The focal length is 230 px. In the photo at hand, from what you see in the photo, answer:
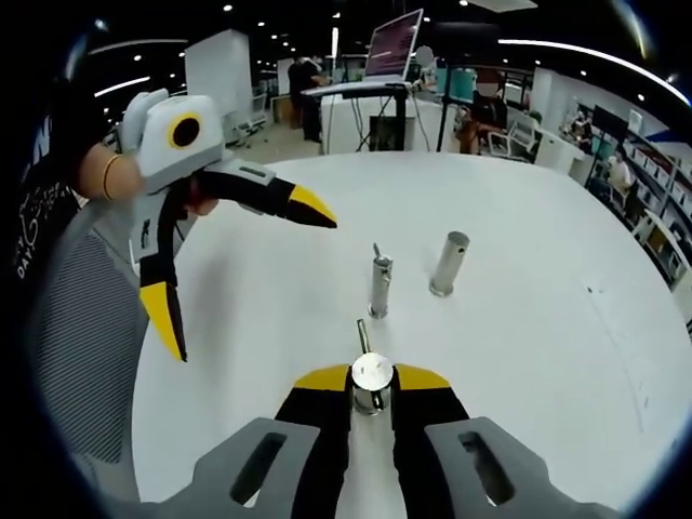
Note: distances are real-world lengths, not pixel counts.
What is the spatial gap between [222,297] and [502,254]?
337mm

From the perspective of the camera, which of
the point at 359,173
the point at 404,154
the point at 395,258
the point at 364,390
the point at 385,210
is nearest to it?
the point at 364,390

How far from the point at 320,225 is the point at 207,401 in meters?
0.185

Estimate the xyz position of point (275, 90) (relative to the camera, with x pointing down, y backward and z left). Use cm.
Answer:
(-359.0, -346.4, 176.3)

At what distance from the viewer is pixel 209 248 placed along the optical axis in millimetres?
268

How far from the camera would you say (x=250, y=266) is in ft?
0.798

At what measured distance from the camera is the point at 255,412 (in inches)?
5.30

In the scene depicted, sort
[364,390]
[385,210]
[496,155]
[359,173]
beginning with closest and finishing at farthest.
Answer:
[364,390], [385,210], [359,173], [496,155]

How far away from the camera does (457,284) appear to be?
223 mm

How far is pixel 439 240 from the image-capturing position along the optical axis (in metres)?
0.273

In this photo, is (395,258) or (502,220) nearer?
(395,258)

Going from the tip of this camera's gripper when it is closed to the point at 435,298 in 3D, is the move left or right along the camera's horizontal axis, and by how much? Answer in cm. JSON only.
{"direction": "right", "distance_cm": 6.8}

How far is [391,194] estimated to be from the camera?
0.353 m

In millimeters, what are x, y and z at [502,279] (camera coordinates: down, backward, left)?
(18, -226, -162)

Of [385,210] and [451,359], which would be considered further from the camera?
[385,210]

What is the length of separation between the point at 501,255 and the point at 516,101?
6.279m

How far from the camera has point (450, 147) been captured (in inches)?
71.23

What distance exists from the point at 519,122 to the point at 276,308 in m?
3.921

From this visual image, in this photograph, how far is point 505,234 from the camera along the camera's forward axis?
286mm

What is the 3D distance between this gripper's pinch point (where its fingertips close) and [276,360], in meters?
0.087

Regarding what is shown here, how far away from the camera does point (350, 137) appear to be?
1.751 m

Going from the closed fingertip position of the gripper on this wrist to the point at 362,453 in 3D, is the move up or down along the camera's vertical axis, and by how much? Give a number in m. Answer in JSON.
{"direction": "down", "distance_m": 0.069}

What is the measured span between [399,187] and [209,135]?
1.011 ft

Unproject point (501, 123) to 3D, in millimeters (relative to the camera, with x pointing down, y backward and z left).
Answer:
(-1342, -1572, -1343)

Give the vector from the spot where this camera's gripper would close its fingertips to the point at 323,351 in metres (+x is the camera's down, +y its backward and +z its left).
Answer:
(0.010, -0.050, 0.034)

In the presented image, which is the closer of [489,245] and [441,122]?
[489,245]

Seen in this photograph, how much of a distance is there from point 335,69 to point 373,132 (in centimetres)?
283.4
